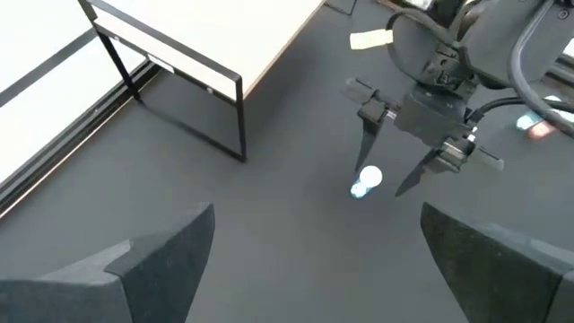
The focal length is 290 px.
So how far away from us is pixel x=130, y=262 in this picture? 6.2 centimeters
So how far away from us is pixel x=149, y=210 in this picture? 39.4 centimeters
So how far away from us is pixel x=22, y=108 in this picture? 137.6 centimeters
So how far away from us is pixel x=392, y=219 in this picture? 42.3 centimeters
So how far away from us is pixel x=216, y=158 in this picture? 43.7 centimeters
